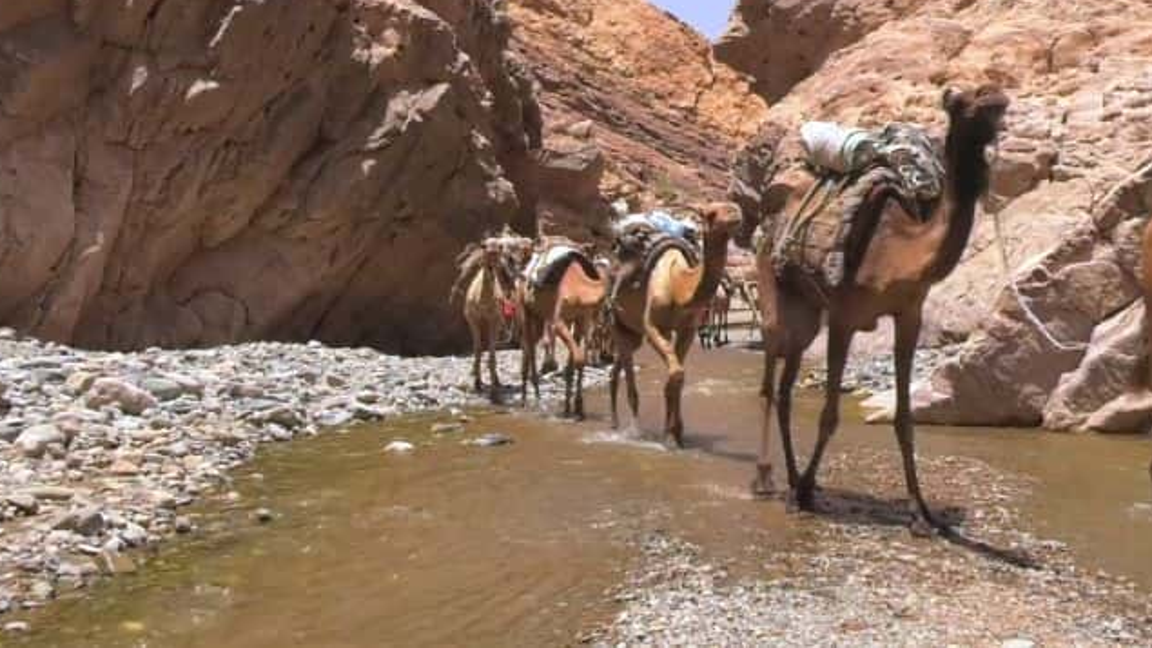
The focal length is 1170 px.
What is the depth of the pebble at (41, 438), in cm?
791.0
